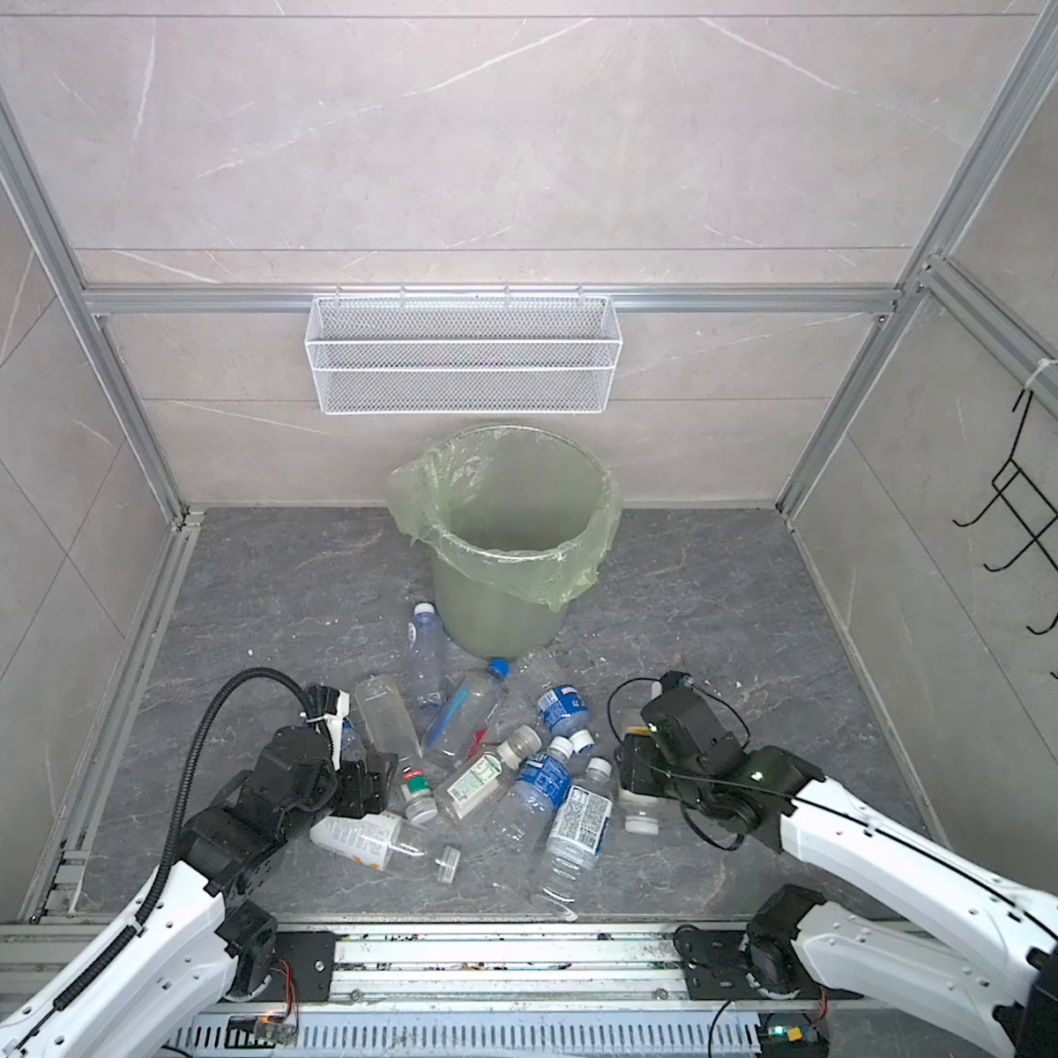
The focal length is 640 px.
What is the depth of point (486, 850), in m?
0.840
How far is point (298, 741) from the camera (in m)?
0.633
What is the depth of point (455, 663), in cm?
101.4
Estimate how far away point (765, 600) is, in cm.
109.9
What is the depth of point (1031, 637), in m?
0.732
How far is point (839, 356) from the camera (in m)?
1.022
